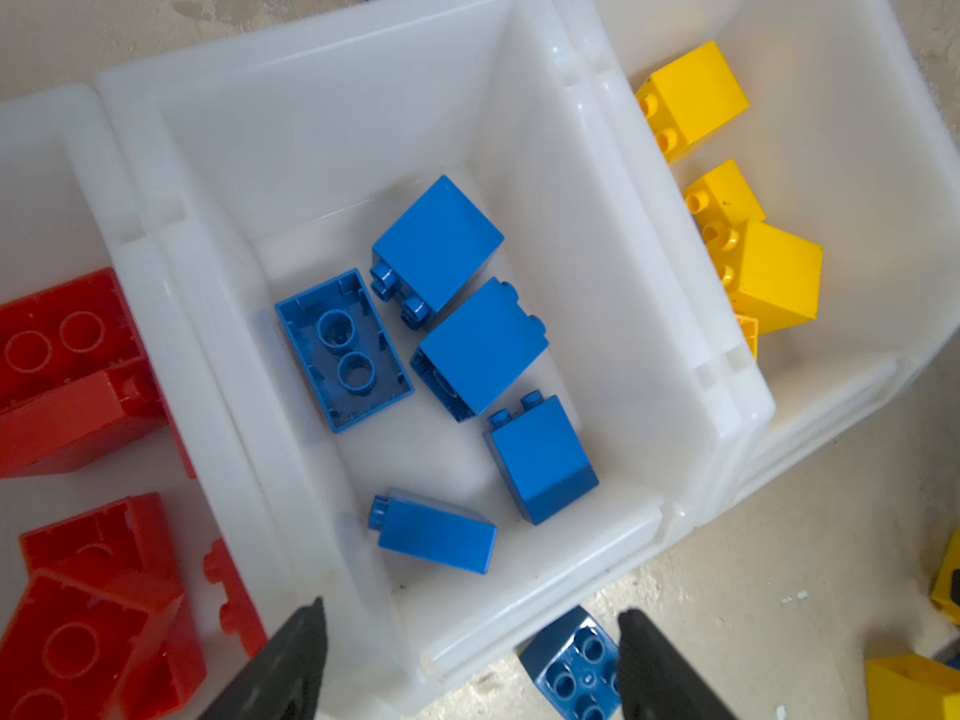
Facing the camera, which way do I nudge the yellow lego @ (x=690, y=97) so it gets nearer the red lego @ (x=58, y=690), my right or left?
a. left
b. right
b
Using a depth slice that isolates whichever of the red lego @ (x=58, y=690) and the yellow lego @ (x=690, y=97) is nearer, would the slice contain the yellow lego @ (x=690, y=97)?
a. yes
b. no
b
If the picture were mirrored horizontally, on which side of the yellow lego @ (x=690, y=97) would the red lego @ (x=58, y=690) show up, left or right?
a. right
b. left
a
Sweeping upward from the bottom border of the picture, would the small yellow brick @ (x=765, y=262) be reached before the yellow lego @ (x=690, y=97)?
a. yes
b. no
a
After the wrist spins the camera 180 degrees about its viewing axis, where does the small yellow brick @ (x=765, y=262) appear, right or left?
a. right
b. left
b
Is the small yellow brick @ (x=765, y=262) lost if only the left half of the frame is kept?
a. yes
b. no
a
